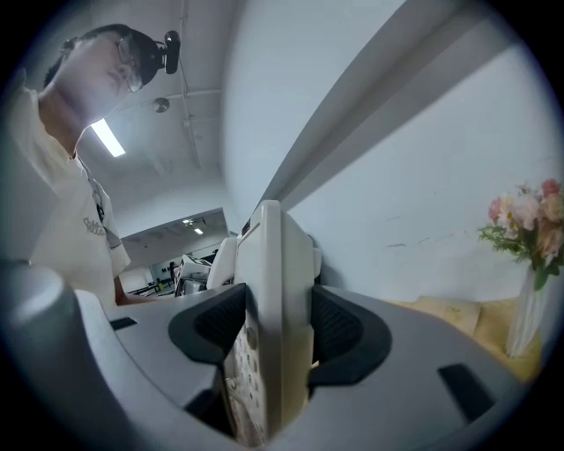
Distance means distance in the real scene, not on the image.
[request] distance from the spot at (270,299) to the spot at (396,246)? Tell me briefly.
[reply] ~532 mm
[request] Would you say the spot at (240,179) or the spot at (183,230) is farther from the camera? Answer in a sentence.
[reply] The spot at (183,230) is the farther one.
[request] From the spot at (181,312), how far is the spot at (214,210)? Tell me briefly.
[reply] Just about 3185 mm.
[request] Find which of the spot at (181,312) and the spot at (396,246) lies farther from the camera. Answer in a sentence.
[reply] The spot at (396,246) is the more distant one.
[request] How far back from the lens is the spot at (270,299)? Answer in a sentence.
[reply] It's about 75 mm away.
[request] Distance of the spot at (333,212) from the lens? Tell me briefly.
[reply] About 638 mm.
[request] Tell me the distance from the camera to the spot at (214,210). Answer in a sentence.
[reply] It's roughly 2847 mm from the lens.
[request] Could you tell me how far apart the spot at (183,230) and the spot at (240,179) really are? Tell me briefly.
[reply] roughly 6362 mm
